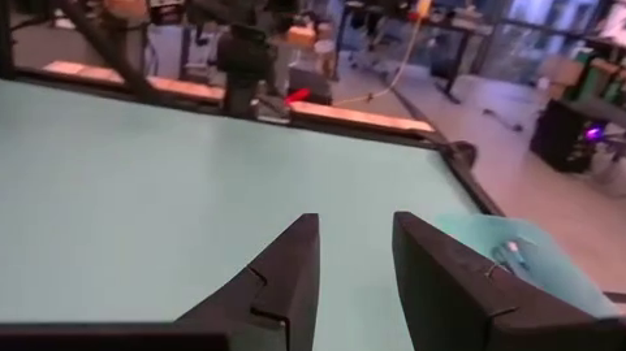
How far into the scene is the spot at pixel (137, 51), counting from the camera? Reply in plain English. From the viewpoint of this photo, the spot at pixel (137, 51) is 166.6 centimeters away.
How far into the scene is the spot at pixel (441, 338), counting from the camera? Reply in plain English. From the viewpoint of this photo, the spot at pixel (441, 338) is 7.9 centimeters away.
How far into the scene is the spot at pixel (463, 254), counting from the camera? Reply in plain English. From the viewpoint of this photo, the spot at pixel (463, 254) is 8.1 centimeters away.
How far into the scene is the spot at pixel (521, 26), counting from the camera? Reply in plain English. From the viewpoint of this photo, the spot at pixel (521, 26) is 450.0 centimeters away.
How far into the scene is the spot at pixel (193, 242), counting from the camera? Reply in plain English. From the viewpoint of this photo, the spot at pixel (193, 242) is 42.8 centimeters away.
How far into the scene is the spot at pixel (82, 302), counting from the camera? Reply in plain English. From the viewpoint of this photo, the spot at pixel (82, 302) is 34.0 centimeters away.
